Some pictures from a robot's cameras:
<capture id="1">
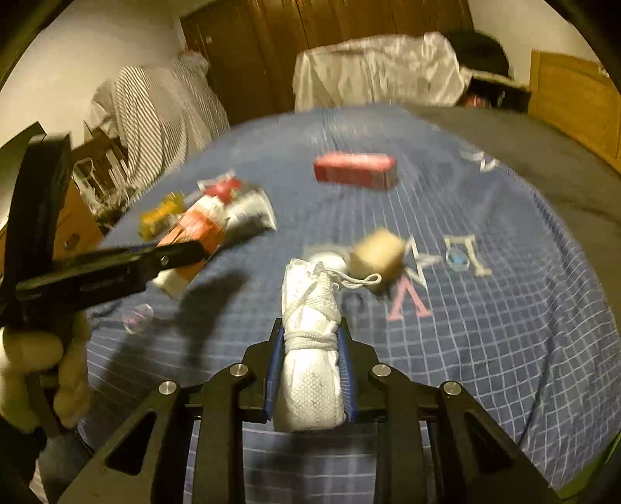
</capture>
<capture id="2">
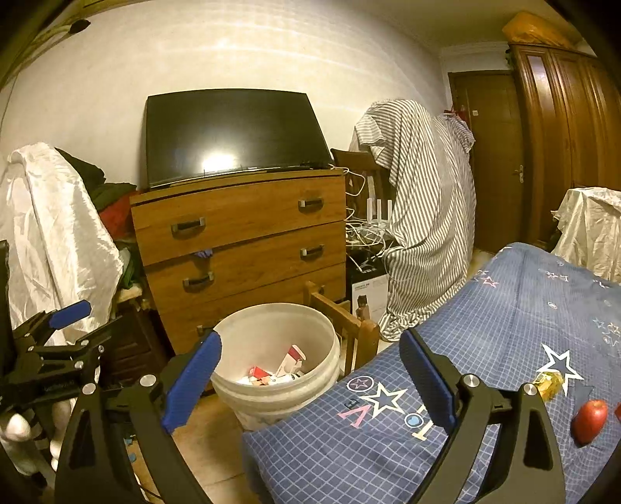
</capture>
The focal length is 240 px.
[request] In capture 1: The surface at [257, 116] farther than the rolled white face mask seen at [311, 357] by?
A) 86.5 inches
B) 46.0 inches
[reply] A
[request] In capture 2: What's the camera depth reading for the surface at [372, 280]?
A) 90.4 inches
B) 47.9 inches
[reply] B
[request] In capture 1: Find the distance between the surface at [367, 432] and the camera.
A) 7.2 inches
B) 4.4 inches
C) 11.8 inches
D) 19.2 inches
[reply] B
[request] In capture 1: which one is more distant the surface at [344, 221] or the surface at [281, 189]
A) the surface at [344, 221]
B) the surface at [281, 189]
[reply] B
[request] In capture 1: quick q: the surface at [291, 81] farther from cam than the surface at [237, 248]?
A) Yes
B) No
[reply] A
